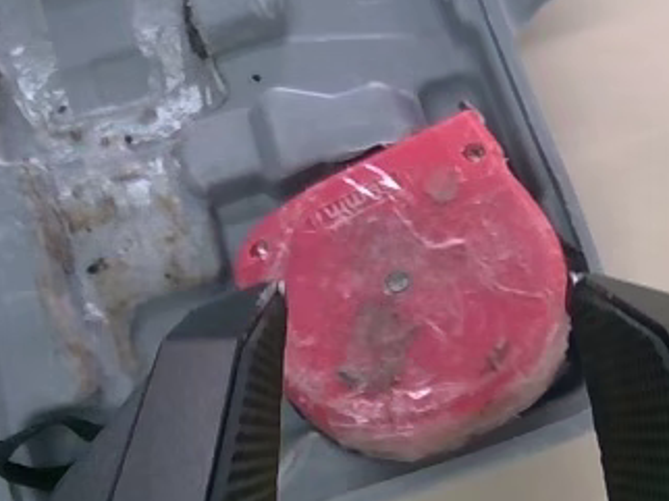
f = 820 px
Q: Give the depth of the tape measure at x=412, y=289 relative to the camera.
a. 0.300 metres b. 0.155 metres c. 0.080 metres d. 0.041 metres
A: b
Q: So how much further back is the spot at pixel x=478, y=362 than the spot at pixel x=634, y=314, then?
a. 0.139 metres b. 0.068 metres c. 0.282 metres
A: b
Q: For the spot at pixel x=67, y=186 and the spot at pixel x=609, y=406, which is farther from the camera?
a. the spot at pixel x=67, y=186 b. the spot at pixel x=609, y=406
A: a
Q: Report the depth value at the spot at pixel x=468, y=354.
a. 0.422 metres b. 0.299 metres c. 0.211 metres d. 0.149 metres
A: d
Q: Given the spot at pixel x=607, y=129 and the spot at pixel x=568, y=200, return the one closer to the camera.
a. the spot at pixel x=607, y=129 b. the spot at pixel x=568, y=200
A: b
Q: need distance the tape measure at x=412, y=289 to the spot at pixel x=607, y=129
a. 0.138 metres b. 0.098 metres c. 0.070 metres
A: c
